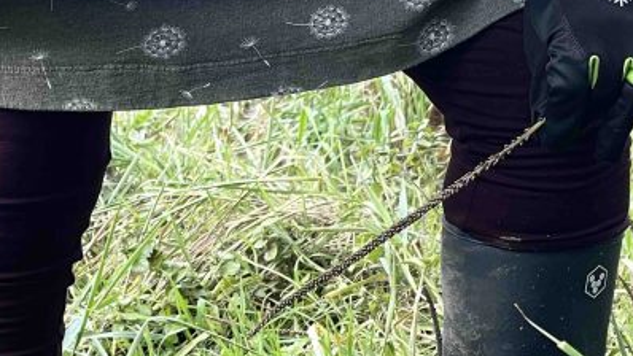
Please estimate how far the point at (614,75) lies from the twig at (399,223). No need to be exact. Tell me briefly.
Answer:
Looks like 0.3 metres.
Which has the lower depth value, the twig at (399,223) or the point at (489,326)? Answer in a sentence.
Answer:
The twig at (399,223) is closer to the camera.
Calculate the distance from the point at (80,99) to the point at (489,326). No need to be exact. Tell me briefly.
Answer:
Roughly 0.5 metres.
